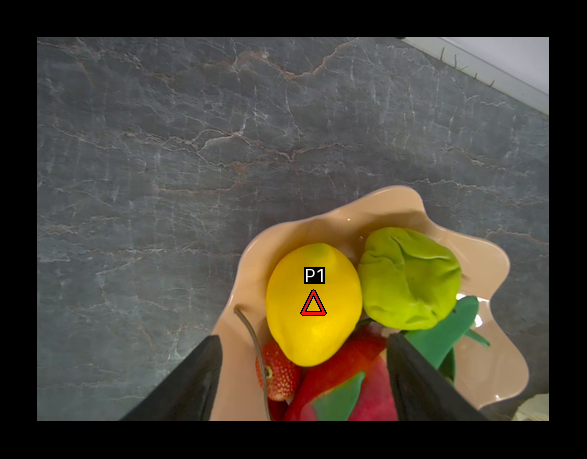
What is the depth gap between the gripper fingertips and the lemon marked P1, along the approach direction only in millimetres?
Looks like 32 millimetres.
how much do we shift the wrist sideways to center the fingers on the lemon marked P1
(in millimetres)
9 millimetres right.
